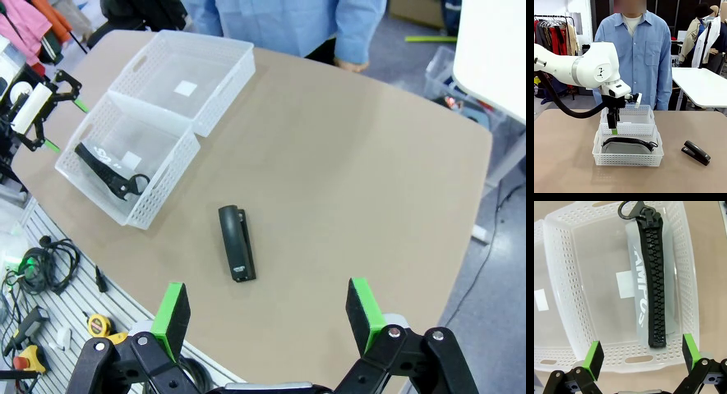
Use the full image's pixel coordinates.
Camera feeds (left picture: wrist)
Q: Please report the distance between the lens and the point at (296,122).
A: I'd say 542 millimetres.
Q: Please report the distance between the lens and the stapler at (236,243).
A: I'd say 439 millimetres.
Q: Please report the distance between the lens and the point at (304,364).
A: I'd say 395 millimetres.
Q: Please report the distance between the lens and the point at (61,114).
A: I'd say 741 millimetres.
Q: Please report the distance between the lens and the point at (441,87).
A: I'd say 1462 millimetres.
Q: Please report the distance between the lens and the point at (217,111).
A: I'd say 559 millimetres.
